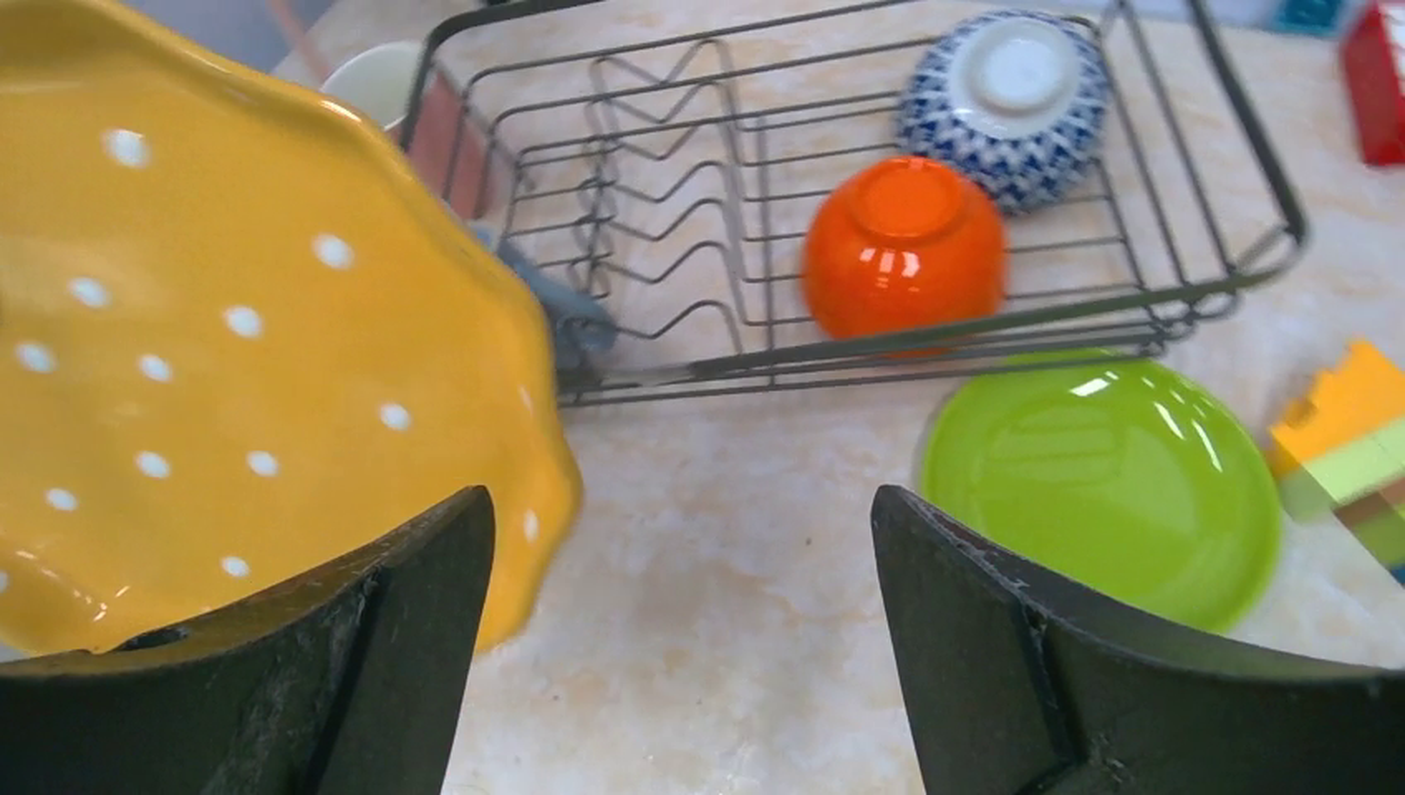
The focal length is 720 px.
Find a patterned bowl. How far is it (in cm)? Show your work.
Pixel: (1003, 111)
Edge pixels: (930, 49), (1097, 154)
Apparent size = √((1097 − 930)² + (154 − 49)²) = 197 px
True size ≈ 10.6 cm
Depth = focal length × true size / apparent size = 720 × 10.6 / 197 = 38.7 cm
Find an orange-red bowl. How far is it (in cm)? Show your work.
Pixel: (905, 240)
Edge pixels: (803, 258), (1001, 228)
Apparent size = √((1001 − 803)² + (258 − 228)²) = 200 px
True size ≈ 9.7 cm
Depth = focal length × true size / apparent size = 720 × 9.7 / 200 = 34.9 cm
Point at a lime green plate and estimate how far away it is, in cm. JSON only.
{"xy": [1095, 464], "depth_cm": 34.5}
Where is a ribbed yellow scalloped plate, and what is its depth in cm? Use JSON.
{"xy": [275, 348], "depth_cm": 17.3}
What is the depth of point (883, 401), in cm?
38.8
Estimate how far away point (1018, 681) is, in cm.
8.3
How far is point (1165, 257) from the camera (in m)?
0.39
